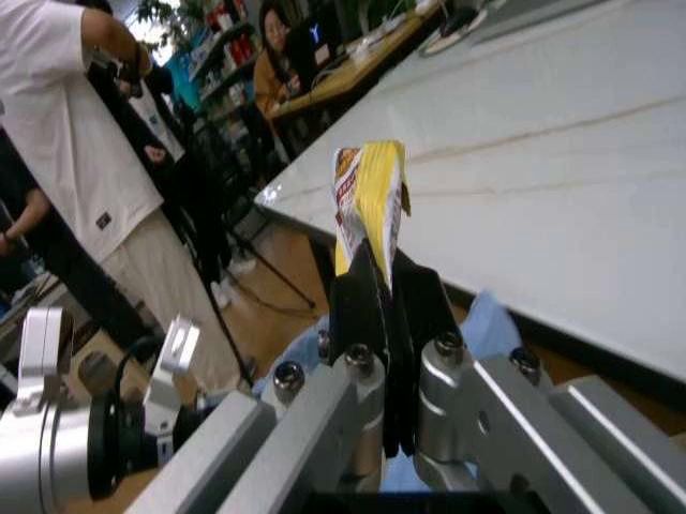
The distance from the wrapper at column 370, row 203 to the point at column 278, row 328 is 178.7 cm.
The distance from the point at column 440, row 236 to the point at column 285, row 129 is 200.4 cm.
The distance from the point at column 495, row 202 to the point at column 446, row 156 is 14.9 cm.
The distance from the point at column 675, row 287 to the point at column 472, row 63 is 60.0 cm.
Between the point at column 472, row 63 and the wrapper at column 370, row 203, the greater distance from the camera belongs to the point at column 472, row 63.
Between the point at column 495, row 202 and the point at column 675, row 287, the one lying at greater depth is the point at column 495, row 202.
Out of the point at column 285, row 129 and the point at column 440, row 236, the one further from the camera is the point at column 285, row 129.
